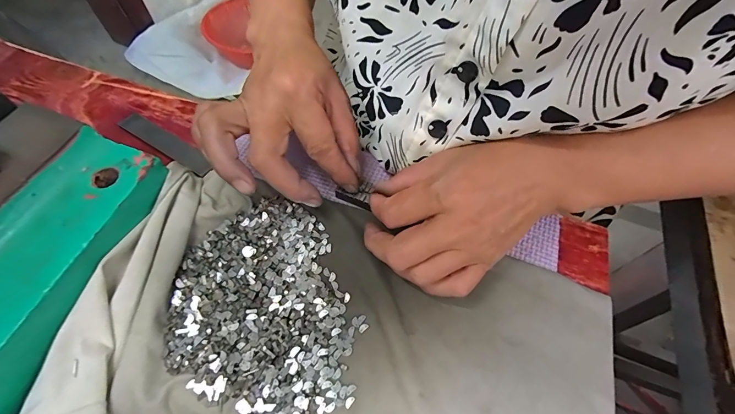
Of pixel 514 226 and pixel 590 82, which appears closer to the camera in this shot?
pixel 590 82

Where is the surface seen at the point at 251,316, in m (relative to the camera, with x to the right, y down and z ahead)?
(-0.069, 0.065, 0.203)

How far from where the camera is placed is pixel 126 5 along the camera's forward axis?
1314 millimetres

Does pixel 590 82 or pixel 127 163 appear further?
pixel 127 163

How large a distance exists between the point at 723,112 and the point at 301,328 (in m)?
0.263

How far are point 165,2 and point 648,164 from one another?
5.936 ft

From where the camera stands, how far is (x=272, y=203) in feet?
0.814

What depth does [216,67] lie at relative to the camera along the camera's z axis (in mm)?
1379

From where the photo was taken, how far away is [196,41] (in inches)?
54.86

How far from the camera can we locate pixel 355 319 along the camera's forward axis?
21.4cm

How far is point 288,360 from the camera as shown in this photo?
19.6 centimetres

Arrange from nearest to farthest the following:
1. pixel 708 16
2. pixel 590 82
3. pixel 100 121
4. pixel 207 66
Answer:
pixel 708 16
pixel 590 82
pixel 100 121
pixel 207 66

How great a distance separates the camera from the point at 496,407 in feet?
0.640

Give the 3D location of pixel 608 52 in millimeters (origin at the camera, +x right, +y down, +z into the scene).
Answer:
(110, -71, 154)

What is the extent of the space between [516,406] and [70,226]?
0.895 ft

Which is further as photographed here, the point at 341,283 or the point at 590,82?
the point at 341,283

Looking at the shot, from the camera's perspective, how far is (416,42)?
0.204 m

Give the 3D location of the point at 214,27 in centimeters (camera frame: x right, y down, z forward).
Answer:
(-60.7, -71.1, 133.8)

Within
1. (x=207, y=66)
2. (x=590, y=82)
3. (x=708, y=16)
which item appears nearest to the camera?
(x=708, y=16)

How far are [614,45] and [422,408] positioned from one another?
8.04 inches

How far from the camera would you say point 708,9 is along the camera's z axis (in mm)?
129

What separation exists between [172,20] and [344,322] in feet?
5.403

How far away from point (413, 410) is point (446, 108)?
0.180 meters
